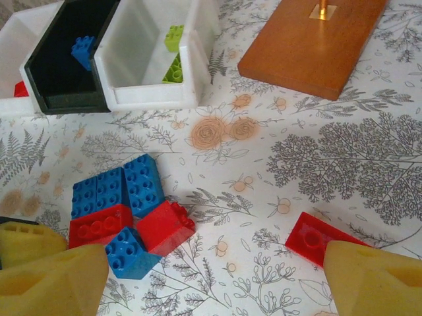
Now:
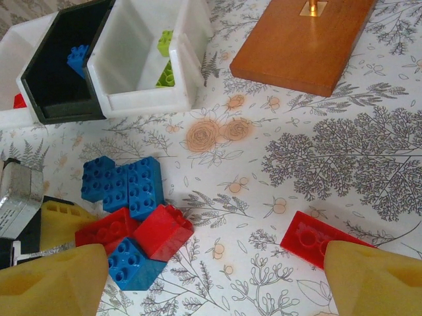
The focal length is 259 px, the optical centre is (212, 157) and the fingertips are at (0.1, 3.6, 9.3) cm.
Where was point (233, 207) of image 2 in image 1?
[237, 206]
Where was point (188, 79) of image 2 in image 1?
[197, 77]
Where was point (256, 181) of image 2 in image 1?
[261, 181]
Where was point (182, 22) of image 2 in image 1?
[193, 18]
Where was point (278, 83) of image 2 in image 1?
[285, 84]
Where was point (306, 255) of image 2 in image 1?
[310, 255]
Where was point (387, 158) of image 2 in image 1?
[391, 163]
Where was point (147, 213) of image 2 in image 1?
[150, 208]
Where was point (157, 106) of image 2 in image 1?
[163, 101]
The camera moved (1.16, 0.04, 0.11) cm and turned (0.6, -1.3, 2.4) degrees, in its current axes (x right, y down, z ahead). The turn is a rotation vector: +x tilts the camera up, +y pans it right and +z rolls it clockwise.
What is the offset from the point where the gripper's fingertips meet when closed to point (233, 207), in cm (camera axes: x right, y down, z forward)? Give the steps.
Match in image 1: (237, 206)
Lens distortion: small
Without the rotation = (237, 206) rotated by (-0.6, 1.3, -2.4) degrees = (245, 208)
Shift in x = 245 - 233 = 12 px
Pixels from centre = 245 - 212 = 33 px
Depth = (focal length · move right - pixels from centre · move ahead) / shift = (259 · 1.16 - 33 · 0.11) / 12 = (300.44 - 3.63) / 12 = 296.81 / 12 = 24.7 cm
Right of the camera = (x - centre x) · depth / focal length = (233 - 212) · 24.7 / 259 = 2.0 cm
Down from the camera = (y - centre y) · depth / focal length = (207 - 157) · 24.7 / 259 = 4.8 cm
From the fingertips = (right, down, depth) - fingertips = (2.0, 4.8, 24.7) - (0.1, 3.6, 9.3) = (1.9, 1.2, 15.4) cm
Between the fingers? no
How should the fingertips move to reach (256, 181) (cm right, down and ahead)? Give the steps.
Match in image 1: (261, 181)
Lens distortion: small
Without the rotation = (261, 181) rotated by (-0.6, 1.3, -2.4) degrees = (268, 182)
Shift in x = 268 - 256 = 12 px
Pixels from centre = 268 - 212 = 56 px
Depth = (focal length · move right - pixels from centre · move ahead) / shift = (259 · 1.16 - 56 · 0.11) / 12 = (300.44 - 6.16) / 12 = 294.28 / 12 = 24.5 cm
Right of the camera = (x - centre x) · depth / focal length = (256 - 212) · 24.5 / 259 = 4.2 cm
Down from the camera = (y - centre y) · depth / focal length = (181 - 157) · 24.5 / 259 = 2.3 cm
From the fingertips = (right, down, depth) - fingertips = (4.2, 2.3, 24.5) - (0.1, 3.6, 9.3) = (4.1, -1.3, 15.2) cm
Between the fingers? no
